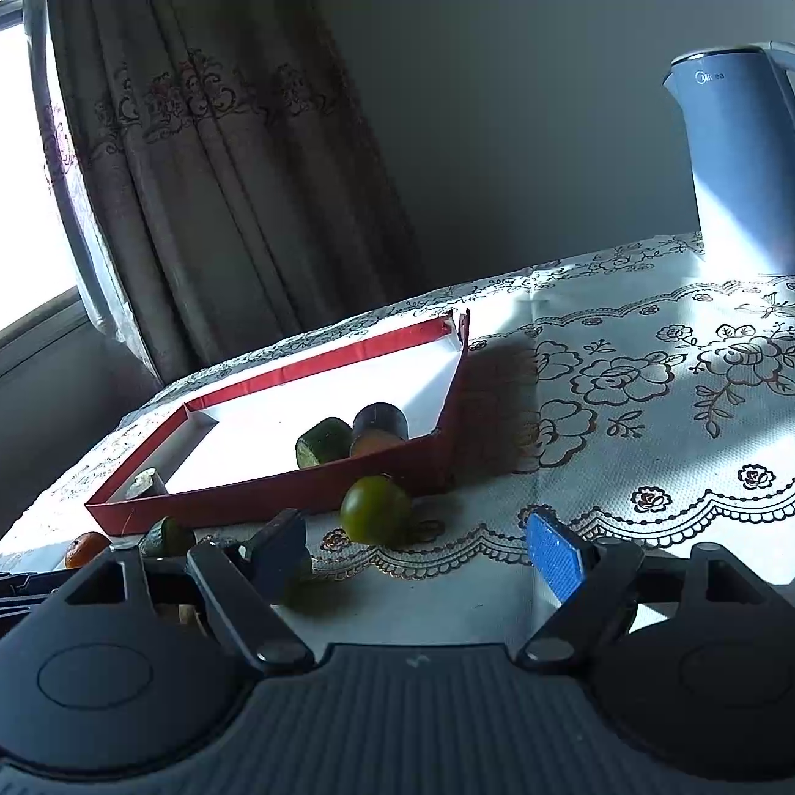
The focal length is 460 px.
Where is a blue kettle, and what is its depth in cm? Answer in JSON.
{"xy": [765, 202], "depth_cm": 30.6}
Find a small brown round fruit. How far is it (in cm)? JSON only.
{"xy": [85, 548], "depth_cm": 25.1}
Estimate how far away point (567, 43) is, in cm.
84.3
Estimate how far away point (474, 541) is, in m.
0.20
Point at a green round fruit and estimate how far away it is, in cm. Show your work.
Position in the image: (375, 512)
Endpoints: (366, 544), (384, 476)
Size in the image = sqrt((384 - 366)**2 + (544 - 476)**2) = 70 px
True size ~ 3.4 cm
Distance = focal length * true size / size in the image = 460 * 3.4 / 70 = 22.3 cm
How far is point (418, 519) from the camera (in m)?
0.23
